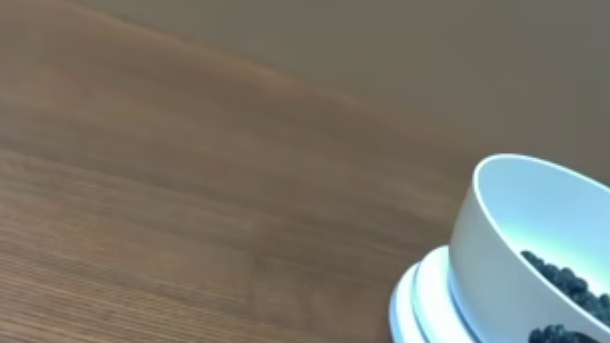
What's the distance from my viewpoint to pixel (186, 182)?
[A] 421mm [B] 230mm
[A] 421mm
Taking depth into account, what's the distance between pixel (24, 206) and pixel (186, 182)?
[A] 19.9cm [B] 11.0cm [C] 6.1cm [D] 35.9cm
[B] 11.0cm
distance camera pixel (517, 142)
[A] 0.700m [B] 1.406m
[A] 0.700m
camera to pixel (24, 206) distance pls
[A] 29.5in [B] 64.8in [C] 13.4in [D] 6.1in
[C] 13.4in
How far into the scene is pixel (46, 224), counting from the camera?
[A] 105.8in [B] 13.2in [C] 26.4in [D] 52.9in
[B] 13.2in
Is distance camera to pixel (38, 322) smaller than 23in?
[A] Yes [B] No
[A] Yes
